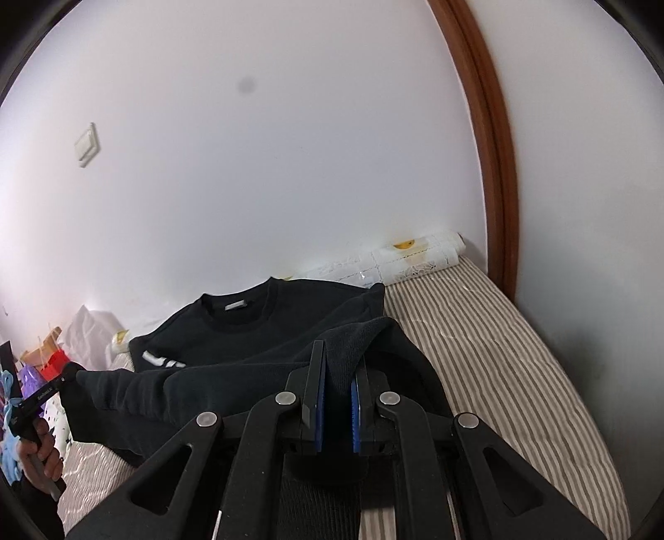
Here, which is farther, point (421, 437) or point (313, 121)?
point (313, 121)

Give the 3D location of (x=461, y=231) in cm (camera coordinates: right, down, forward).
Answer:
(25.0, -10.8, 45.8)

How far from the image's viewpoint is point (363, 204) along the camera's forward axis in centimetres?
43.5

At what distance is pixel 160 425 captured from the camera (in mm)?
167

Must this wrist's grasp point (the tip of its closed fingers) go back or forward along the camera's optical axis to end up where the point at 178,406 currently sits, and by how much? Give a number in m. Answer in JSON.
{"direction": "forward", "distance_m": 0.048}

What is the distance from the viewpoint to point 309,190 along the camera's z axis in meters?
0.421

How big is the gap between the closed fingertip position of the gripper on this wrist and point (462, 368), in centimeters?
20.4

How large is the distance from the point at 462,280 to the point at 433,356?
167 millimetres

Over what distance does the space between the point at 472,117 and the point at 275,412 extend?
20.37 inches

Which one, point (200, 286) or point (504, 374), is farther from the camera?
point (200, 286)

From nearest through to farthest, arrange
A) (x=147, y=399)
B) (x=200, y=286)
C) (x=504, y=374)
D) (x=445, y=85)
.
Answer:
(x=147, y=399) < (x=504, y=374) < (x=445, y=85) < (x=200, y=286)

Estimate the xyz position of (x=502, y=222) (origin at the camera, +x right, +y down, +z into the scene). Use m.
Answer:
(0.324, -0.124, 0.410)

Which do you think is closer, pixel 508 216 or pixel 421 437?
pixel 421 437

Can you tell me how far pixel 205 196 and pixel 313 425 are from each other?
0.467 meters

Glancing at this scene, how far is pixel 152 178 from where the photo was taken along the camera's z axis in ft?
1.240

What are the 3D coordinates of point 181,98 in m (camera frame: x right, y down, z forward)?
(-0.286, -0.345, 0.310)

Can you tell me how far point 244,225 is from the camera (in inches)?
17.49

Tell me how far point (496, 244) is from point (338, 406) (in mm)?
492

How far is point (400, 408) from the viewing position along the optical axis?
0.070 meters

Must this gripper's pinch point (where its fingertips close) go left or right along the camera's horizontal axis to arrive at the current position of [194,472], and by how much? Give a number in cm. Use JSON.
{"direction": "left", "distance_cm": 3.5}

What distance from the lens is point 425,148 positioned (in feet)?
1.268

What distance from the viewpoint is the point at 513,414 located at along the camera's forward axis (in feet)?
0.612

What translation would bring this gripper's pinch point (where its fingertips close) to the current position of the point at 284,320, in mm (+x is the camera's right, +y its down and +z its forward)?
(-85, 20, 278)

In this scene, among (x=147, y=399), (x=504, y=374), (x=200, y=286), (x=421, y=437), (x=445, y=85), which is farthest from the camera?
(x=200, y=286)

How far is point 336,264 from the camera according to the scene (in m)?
0.469

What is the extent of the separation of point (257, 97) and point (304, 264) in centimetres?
32.4

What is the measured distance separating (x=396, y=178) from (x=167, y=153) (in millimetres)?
434
